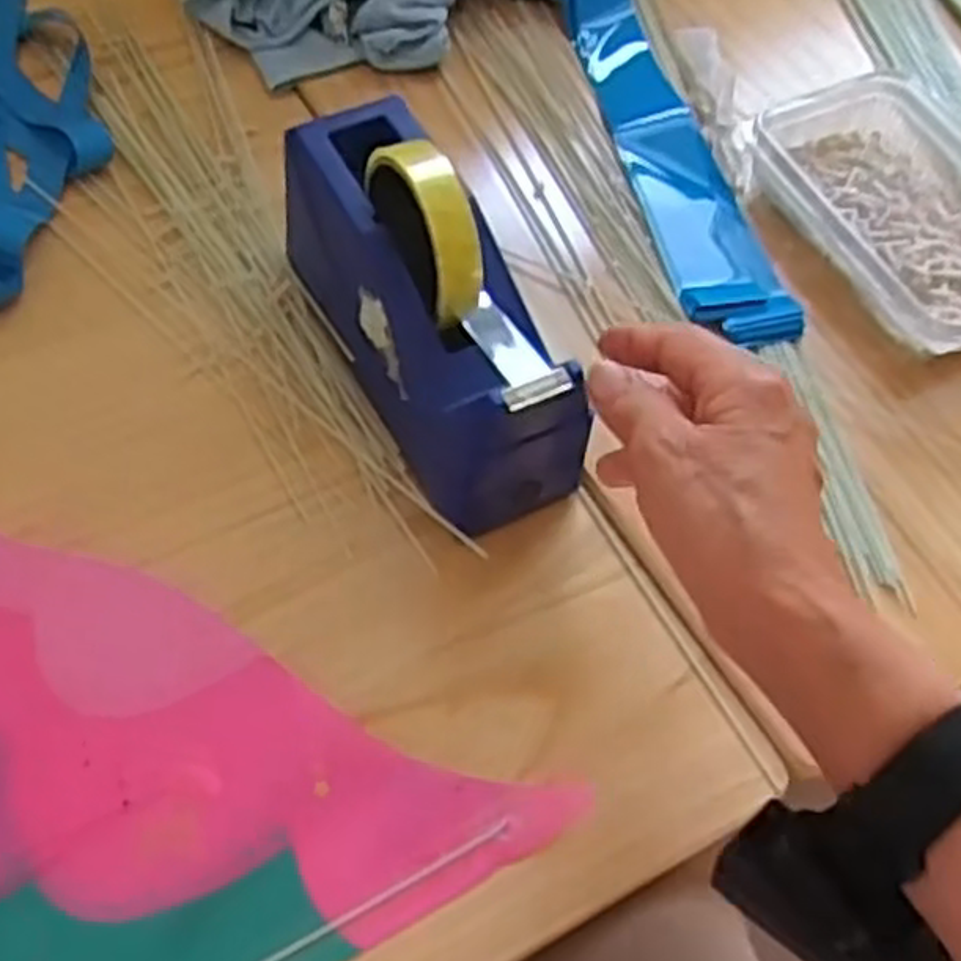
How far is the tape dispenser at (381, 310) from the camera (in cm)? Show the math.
Endpoints: (320, 117), (546, 506)
True size ≈ 21.6 cm
Apparent size = √((546 - 320)² + (506 - 117)²) = 450 px
Focal length ≈ 1080 px
Depth = focal length · true size / apparent size = 1080 · 21.6 / 450 = 51.8 cm
